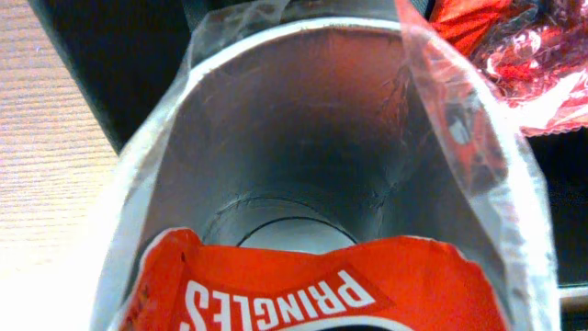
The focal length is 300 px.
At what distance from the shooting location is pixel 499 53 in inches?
4.02

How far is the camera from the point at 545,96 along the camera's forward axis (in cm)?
10.3

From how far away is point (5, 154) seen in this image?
6.30 inches

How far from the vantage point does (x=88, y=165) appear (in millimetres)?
168

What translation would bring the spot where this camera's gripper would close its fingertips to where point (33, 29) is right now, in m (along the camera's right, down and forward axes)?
(-0.106, -0.089, 0.026)

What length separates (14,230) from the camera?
7.92 inches

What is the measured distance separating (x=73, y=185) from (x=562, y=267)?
0.26 meters

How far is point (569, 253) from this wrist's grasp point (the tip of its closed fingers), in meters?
0.13

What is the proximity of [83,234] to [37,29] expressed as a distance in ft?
0.47

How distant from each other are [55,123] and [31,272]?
16.3cm

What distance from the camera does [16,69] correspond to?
13.1 cm

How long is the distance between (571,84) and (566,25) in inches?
0.79

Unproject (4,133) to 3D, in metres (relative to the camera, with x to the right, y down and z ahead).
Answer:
(-0.150, -0.016, 0.151)

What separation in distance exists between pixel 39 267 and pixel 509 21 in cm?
32.8

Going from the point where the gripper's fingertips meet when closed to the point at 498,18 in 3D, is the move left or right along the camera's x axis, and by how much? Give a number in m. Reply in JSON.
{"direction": "right", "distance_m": 0.069}

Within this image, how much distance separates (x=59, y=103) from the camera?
0.467 ft

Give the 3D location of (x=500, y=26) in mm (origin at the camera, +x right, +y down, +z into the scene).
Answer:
(69, -47, 99)

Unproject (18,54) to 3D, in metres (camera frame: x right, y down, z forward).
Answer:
(-0.119, -0.048, 0.127)

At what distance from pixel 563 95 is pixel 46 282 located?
355 mm

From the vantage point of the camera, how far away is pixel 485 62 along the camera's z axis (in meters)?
0.10

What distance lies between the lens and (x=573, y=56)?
95 mm

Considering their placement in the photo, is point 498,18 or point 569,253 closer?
point 498,18
